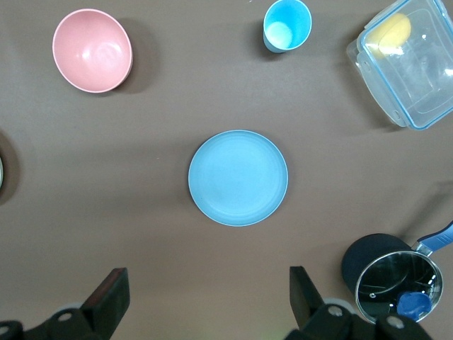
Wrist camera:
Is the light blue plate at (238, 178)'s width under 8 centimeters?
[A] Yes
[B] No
B
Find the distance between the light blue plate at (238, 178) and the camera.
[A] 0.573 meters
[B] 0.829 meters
A
